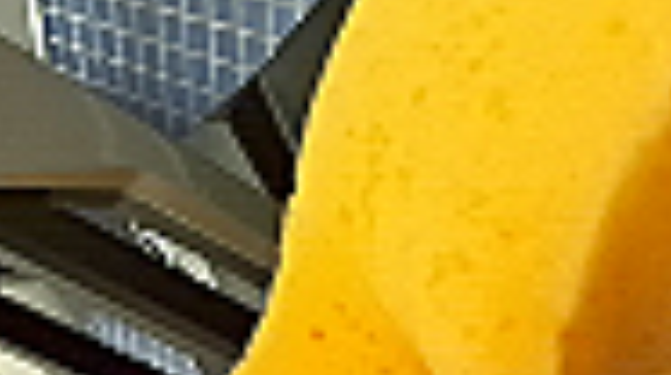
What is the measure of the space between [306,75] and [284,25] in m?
0.32

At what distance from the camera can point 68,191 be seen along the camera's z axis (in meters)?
0.26

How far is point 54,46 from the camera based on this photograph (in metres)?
1.15

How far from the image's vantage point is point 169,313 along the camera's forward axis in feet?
0.87

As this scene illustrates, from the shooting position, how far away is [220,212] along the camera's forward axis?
0.940 ft

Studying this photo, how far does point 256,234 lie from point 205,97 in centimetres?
69.2

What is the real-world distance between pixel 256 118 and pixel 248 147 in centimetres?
2.9

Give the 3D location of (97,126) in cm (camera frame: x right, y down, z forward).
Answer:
(-10.1, -2.7, 27.9)

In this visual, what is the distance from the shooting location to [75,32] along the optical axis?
43.10 inches

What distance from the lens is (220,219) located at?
0.936 feet

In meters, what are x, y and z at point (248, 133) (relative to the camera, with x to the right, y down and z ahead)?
(-0.069, -0.045, 0.518)

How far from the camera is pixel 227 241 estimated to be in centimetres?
28.5

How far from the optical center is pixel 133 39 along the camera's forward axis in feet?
3.29
